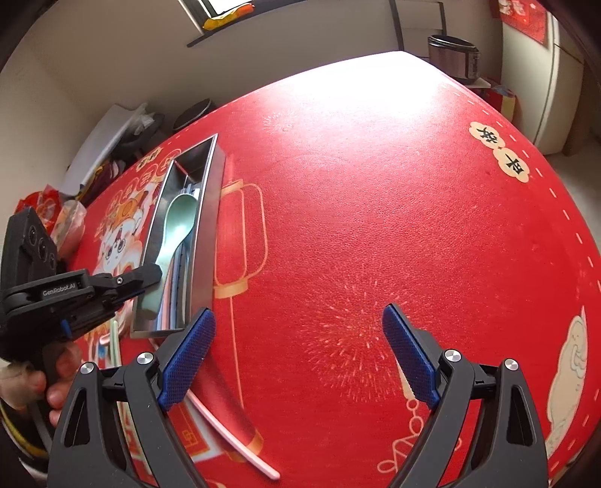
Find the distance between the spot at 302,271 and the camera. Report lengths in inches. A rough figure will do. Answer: 8
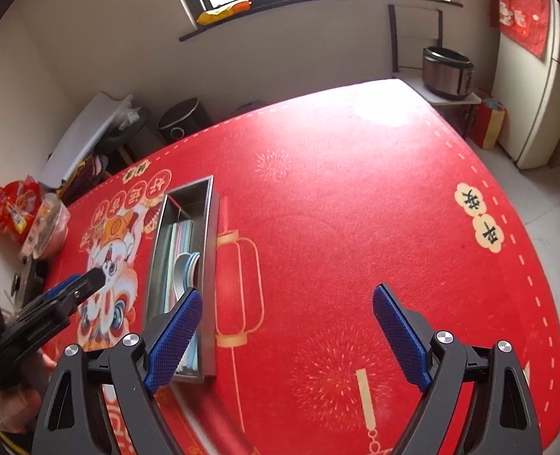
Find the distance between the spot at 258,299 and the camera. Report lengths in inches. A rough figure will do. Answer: 11
